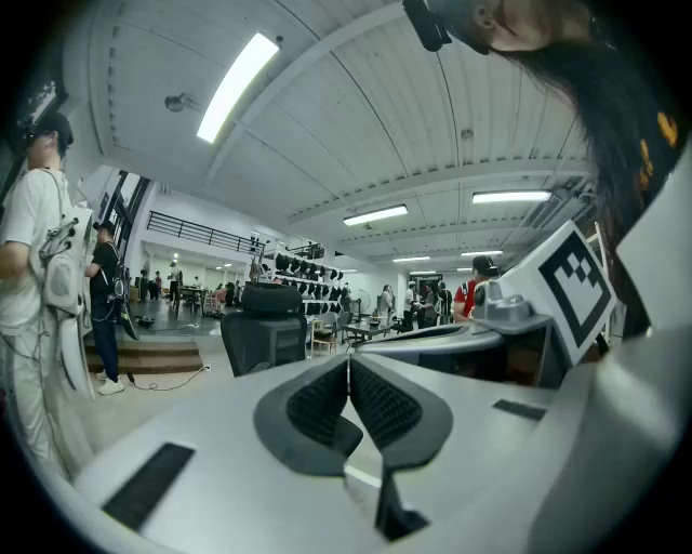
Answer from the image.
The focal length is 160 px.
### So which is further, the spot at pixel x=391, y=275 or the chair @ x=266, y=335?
Probably the spot at pixel x=391, y=275.

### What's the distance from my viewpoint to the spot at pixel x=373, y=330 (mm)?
2383 mm or so.

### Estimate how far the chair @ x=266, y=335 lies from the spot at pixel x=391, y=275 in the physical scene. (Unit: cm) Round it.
Roughly 449 cm.

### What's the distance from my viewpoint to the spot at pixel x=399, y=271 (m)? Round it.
4.86 m.

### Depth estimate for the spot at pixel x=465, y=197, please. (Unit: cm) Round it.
About 226 cm.

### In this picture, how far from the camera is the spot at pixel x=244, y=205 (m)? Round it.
That's 2.66 m.

